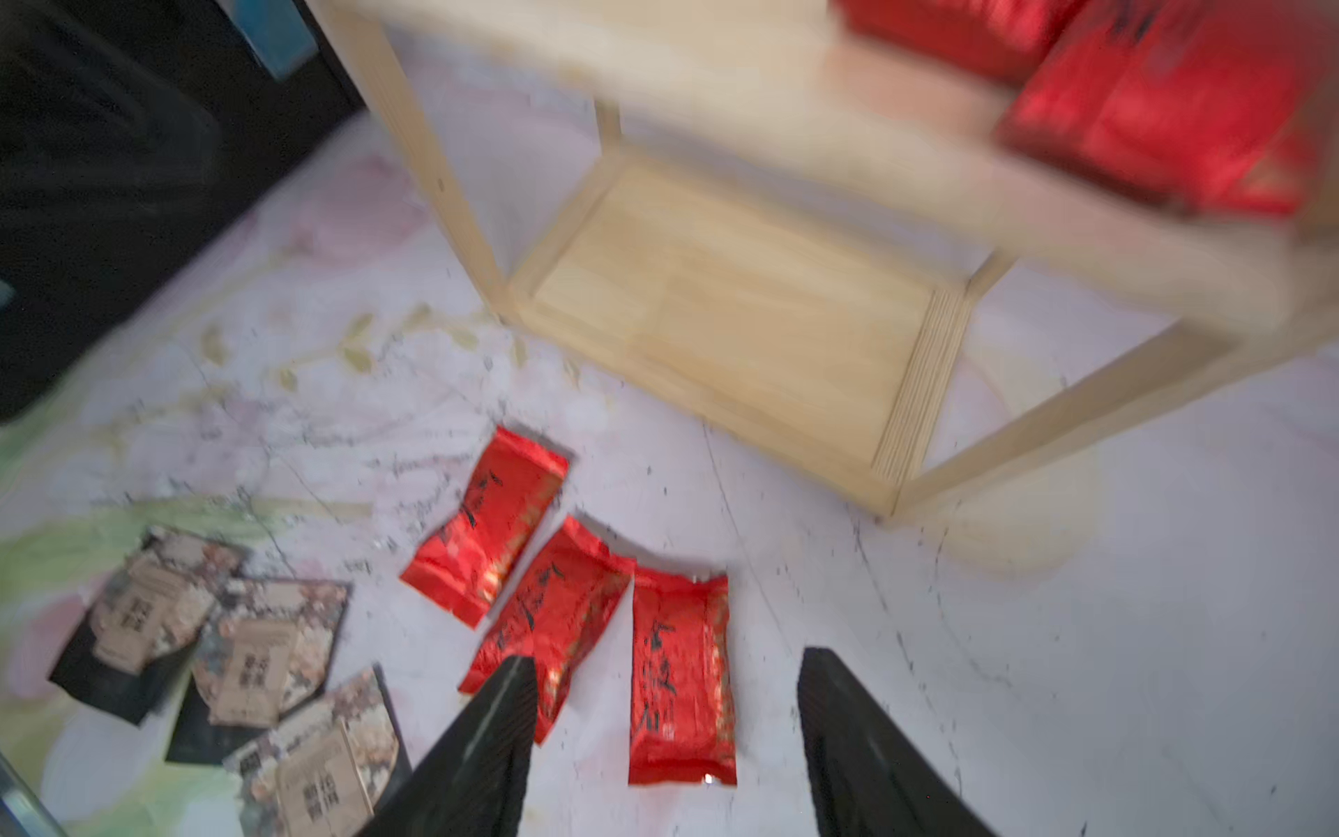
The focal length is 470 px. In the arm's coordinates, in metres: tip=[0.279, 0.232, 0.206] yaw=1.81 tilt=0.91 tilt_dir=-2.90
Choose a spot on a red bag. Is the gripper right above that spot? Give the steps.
Red bag: at (1178, 100)
Going straight down, the gripper lands at: (664, 661)
Gap right in the picture: about 0.100 m
Gap up in the picture: about 0.096 m
Picture right, in the arm's axes = (cos(yaw), sin(yaw)) = (cos(1.81), sin(1.81)) = (-0.237, 0.972)
Picture up, in the arm's axes = (-sin(yaw), cos(yaw)) = (-0.972, -0.237)
Move = gap right * picture right + gap up * picture up = 0.100 * (-0.237, 0.972) + 0.096 * (-0.972, -0.237) = (-0.117, 0.074) m
Goal = tip + move = (0.279, 0.232) + (-0.117, 0.074) = (0.162, 0.306) m
Distance to move = sqrt((-0.117)^2 + 0.074^2) = 0.138 m
Lined up (within 0.02 m)? 0.138 >= 0.02, so no
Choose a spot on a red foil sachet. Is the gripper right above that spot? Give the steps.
Red foil sachet: at (551, 623)
Going straight down, the gripper lands at: (664, 661)
Gap right in the picture: about -0.061 m
Gap up in the picture: about 0.016 m
Picture right, in the arm's axes = (cos(yaw), sin(yaw)) = (cos(1.81), sin(1.81)) = (-0.237, 0.972)
Picture up, in the arm's axes = (-sin(yaw), cos(yaw)) = (-0.972, -0.237)
Move = gap right * picture right + gap up * picture up = -0.061 * (-0.237, 0.972) + 0.016 * (-0.972, -0.237) = (-0.001, -0.063) m
Goal = tip + move = (0.279, 0.232) + (-0.001, -0.063) = (0.278, 0.169) m
Distance to move = sqrt((-0.001)^2 + (-0.063)^2) = 0.063 m
Lined up (within 0.02 m)? 0.063 >= 0.02, so no
